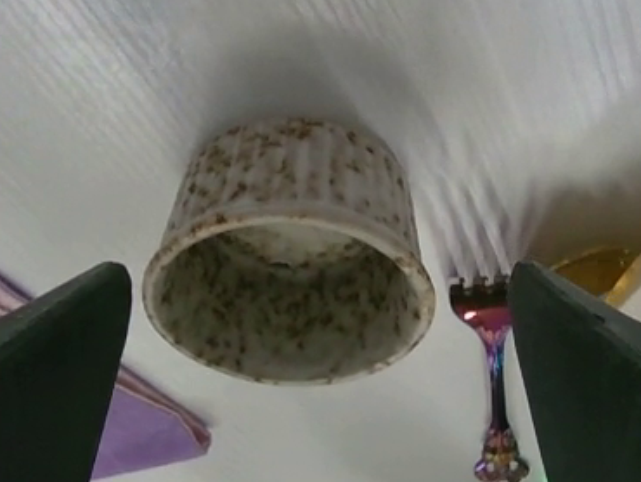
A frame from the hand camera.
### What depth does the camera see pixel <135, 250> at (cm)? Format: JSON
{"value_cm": 21.4}

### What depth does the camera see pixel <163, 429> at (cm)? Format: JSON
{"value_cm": 29.9}

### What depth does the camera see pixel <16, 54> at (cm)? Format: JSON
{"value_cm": 16.0}

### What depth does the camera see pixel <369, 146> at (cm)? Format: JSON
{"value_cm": 17.4}

